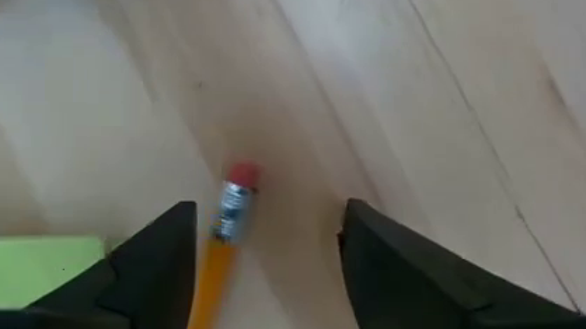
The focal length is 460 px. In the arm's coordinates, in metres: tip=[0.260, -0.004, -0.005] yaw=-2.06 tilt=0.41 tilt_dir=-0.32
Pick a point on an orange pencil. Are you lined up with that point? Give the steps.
Orange pencil: pixel (229, 223)
Where the gripper would land: (269, 218)
Error right in the image ≈ -0.011 m
Error up in the image ≈ -0.001 m
Image right, in the arm's axes = (cos(yaw), sin(yaw)) = (cos(-2.06), sin(-2.06)) = (-0.470, -0.883)
Image up, in the arm's axes = (-sin(yaw), cos(yaw)) = (0.883, -0.470)
Move = error right × image right + error up × image up = -0.011 × (-0.470, -0.883) + (-0.001) × (0.883, -0.470) = (0.004, 0.010) m
Target = tip + move = (0.260, -0.004) + (0.004, 0.010) = (0.264, 0.006) m
Distance to move = √(0.004² + 0.010²) = 0.011 m
Lined up (within 0.02 m)? 0.011 < 0.02, so yes
